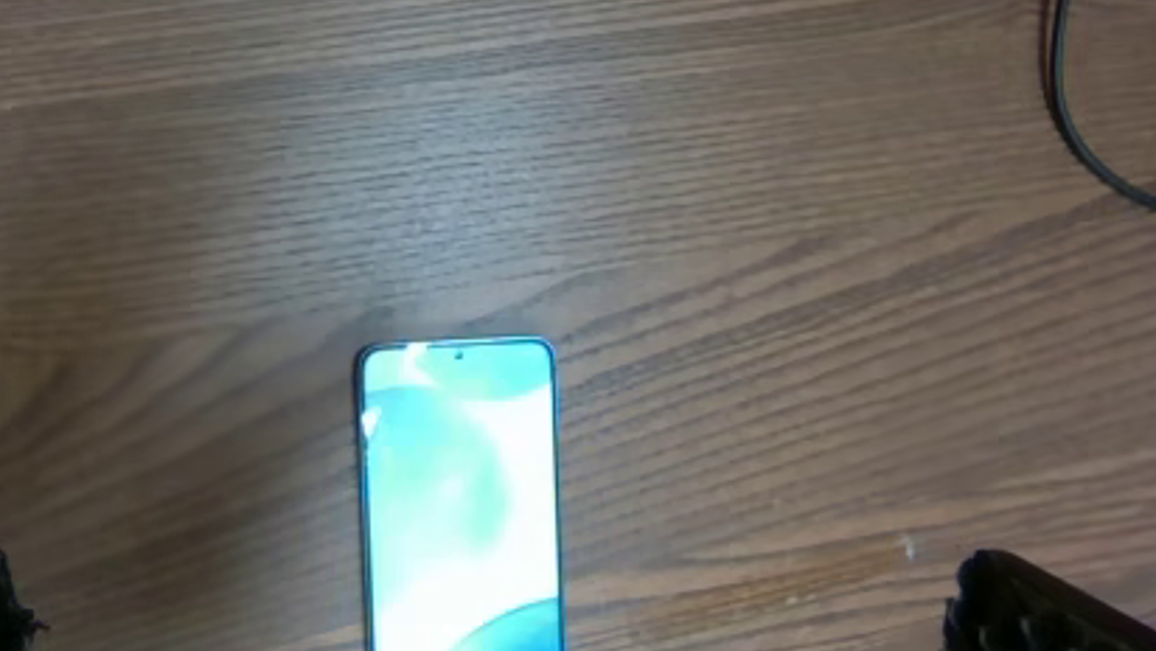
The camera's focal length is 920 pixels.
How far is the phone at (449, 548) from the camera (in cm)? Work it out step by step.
Physical size: about 7.3 cm
Edge pixels: (366, 552), (557, 544)
Apparent size = sqrt((557 - 366)^2 + (552 - 544)^2) = 191 px
Distance from the camera = focal length * physical size / apparent size = 920 * 7.3 / 191 = 35.2 cm
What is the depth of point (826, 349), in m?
0.381
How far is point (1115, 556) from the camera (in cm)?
41.0
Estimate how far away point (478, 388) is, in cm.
34.3
